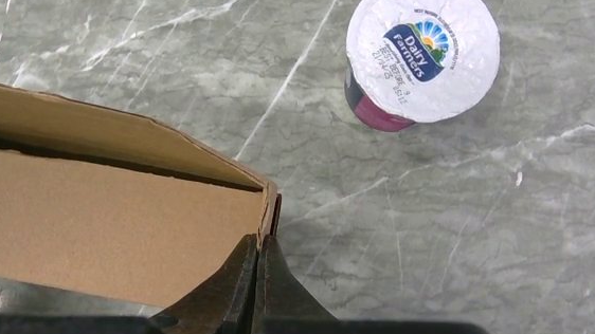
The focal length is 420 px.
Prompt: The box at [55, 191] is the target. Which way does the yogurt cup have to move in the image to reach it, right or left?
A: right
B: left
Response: B

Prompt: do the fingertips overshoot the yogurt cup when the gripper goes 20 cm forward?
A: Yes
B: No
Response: A

